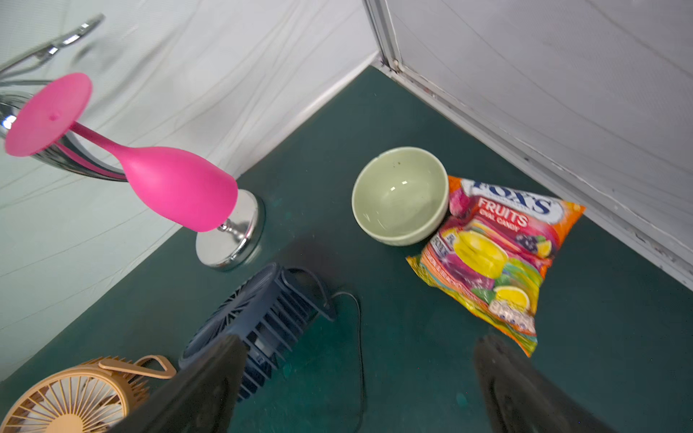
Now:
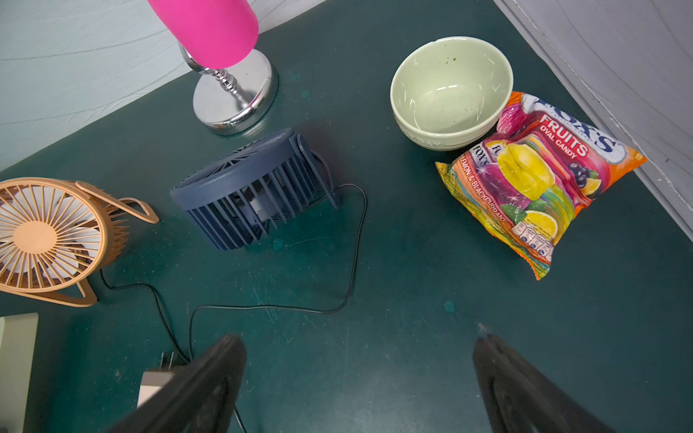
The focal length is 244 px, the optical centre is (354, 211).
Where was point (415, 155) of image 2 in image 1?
[390, 250]
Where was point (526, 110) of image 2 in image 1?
[467, 194]
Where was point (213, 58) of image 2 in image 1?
[204, 225]
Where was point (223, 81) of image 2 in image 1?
[219, 226]
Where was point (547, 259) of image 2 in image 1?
[530, 331]
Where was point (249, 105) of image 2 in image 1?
[244, 236]
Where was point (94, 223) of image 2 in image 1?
[117, 398]
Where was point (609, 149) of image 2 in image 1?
[546, 211]
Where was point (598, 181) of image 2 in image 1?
[547, 242]
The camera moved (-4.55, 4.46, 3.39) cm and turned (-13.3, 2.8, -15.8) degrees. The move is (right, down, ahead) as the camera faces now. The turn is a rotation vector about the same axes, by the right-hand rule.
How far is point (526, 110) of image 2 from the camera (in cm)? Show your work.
In image 1: (467, 194)
Lens distortion: small, but non-square pixels can throw off triangulation
Estimated depth ≈ 23.8 cm
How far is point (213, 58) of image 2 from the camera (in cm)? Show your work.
In image 1: (204, 225)
Lens distortion: small, but non-square pixels can throw off triangulation
Estimated depth ≈ 25.9 cm
